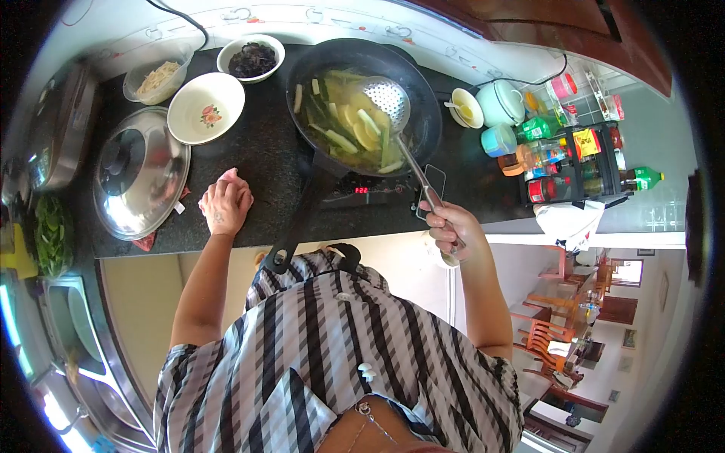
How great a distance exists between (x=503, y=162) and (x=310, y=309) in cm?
88.7

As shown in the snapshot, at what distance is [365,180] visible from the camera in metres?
0.514

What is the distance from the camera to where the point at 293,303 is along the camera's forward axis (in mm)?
224

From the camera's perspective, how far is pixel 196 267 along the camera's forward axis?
351 millimetres

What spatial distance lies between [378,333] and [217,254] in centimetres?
32.3

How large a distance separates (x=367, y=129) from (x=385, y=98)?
0.101 m

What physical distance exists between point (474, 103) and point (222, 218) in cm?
85.8

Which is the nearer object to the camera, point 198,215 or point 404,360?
point 404,360

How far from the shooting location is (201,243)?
0.439 m

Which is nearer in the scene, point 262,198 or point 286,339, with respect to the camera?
point 286,339

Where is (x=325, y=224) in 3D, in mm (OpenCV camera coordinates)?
(-55, -10, 544)

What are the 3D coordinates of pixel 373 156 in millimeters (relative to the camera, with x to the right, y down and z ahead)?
(51, -150, 467)

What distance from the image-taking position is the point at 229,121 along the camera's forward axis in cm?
45.0

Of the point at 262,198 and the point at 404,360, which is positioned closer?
the point at 404,360

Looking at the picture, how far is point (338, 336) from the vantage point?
0.204 m

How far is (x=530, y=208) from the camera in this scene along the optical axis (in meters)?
0.807

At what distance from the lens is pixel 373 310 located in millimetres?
244

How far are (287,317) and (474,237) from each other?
29.7 centimetres

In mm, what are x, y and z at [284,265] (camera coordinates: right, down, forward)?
(-95, 54, 329)

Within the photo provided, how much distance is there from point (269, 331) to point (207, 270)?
0.240 meters

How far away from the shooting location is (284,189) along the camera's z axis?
1.676ft
